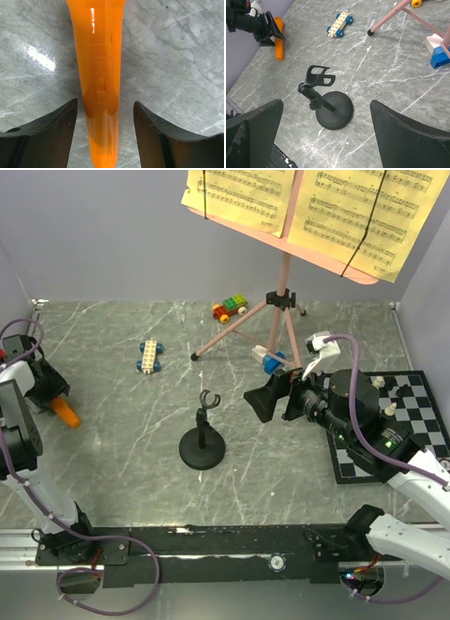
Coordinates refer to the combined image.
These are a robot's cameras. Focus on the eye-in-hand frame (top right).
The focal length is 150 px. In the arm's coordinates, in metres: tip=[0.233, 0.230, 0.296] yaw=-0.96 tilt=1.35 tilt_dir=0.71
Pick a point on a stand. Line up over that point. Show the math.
Stand: pixel (334, 110)
Going straight down, the gripper lands at: (374, 136)
Gap right in the picture ≈ -0.101 m
Gap up in the picture ≈ 0.074 m
Picture right, in the arm's axes = (cos(yaw), sin(yaw)) = (cos(-0.96), sin(-0.96)) = (0.574, -0.819)
Picture up, in the arm's axes = (-sin(yaw), cos(yaw)) = (0.819, 0.574)
Move = gap right × picture right + gap up × picture up = -0.101 × (0.574, -0.819) + 0.074 × (0.819, 0.574) = (0.003, 0.125) m
Target = tip + move = (0.233, 0.230) + (0.003, 0.125) = (0.236, 0.355) m
Distance to move = √(0.003² + 0.125²) = 0.125 m
Lined up before the move (within 0.02 m)? 0.125 ≥ 0.02, so no
